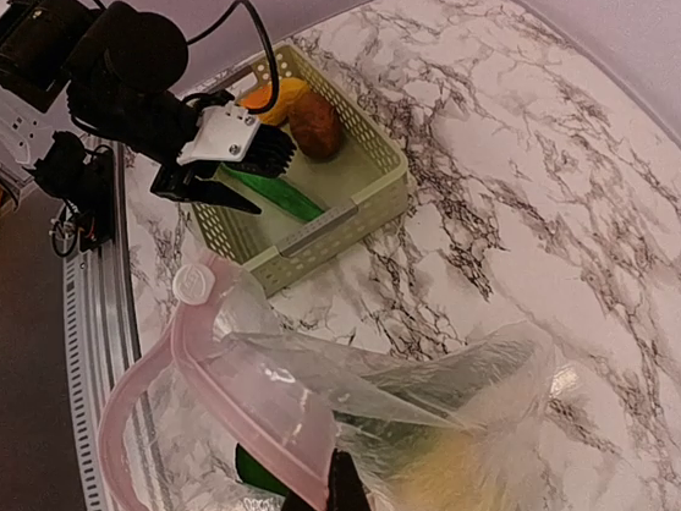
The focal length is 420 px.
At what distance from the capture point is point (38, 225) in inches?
25.20

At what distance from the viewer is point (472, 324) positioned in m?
0.382

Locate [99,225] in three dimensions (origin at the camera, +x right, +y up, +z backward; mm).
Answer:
(-366, 47, -570)

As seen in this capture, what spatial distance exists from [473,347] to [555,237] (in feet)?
0.472

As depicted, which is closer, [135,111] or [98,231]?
[135,111]

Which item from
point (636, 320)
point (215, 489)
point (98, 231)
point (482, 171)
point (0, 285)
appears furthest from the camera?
point (0, 285)

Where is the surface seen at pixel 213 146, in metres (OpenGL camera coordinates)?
(-0.096, 0.083, -0.303)

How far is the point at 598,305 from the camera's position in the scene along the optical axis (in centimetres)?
35.4

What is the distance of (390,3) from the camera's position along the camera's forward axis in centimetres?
63.6

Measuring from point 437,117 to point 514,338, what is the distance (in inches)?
11.11

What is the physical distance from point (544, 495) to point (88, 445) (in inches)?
20.06

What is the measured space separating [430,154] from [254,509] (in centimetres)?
42.6

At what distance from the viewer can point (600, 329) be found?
0.344 meters

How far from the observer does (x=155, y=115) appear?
294 mm

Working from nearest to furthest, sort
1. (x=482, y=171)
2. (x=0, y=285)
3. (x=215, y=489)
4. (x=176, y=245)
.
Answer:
(x=215, y=489) → (x=482, y=171) → (x=176, y=245) → (x=0, y=285)

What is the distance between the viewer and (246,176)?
1.633 ft

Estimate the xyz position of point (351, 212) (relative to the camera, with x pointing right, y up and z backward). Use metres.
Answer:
(0.010, 0.039, -0.376)

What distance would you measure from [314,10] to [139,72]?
1.919 ft

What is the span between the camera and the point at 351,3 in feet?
2.305

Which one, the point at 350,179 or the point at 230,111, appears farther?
the point at 350,179

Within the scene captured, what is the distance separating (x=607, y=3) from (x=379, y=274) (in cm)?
47.2

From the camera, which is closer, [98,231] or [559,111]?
[559,111]

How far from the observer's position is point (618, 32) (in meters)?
0.424
